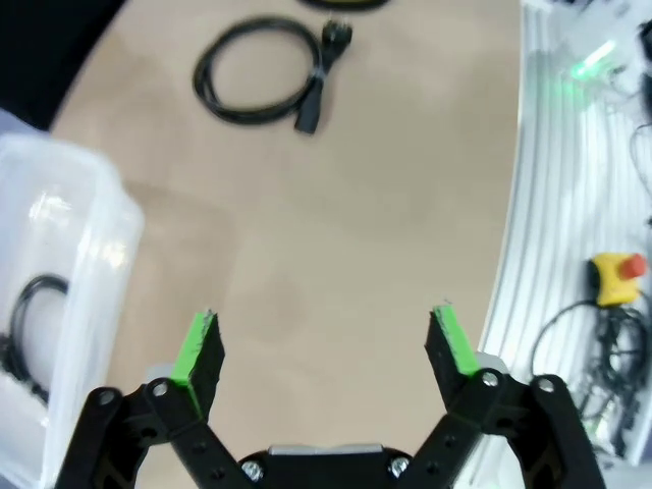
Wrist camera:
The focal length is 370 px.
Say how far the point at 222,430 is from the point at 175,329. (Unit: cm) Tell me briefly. Just about 11.5cm.
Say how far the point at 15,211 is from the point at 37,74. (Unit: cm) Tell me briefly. Just about 26.1cm.
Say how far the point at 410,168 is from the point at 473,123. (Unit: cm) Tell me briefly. Just about 10.4cm.
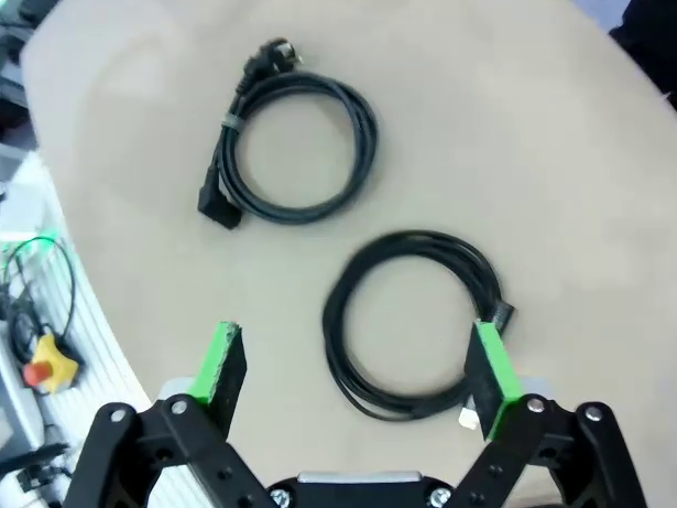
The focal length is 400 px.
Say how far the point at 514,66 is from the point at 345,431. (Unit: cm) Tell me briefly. Just about 35.3cm.
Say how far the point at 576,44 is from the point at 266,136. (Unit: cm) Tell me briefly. Just about 30.8cm.
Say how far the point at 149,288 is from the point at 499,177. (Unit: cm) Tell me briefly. Just about 34.9cm.
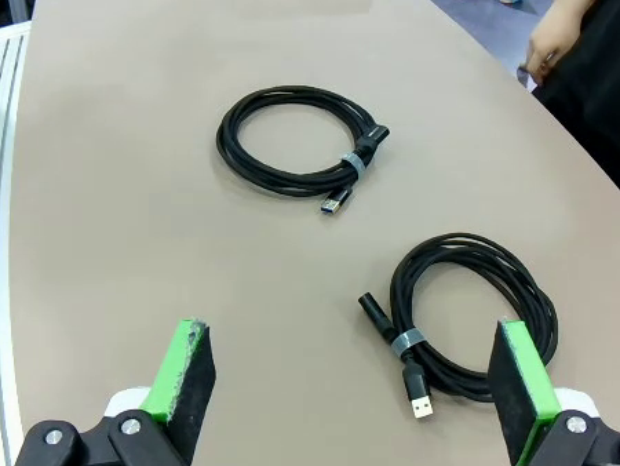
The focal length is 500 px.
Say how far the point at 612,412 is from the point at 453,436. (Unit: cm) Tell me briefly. Just about 13.9cm.
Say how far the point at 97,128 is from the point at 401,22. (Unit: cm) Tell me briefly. Just about 43.9cm.
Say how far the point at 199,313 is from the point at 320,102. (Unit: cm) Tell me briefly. Just about 26.2cm.
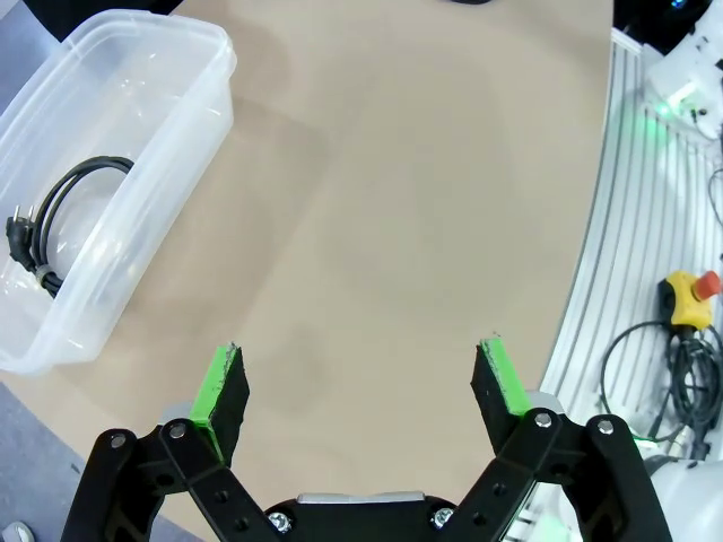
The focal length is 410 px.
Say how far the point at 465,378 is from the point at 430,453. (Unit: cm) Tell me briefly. Just about 7.2cm.
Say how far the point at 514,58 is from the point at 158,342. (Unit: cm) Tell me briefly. Just about 52.3cm.
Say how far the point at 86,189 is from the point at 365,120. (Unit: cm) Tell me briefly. Just about 30.8cm.
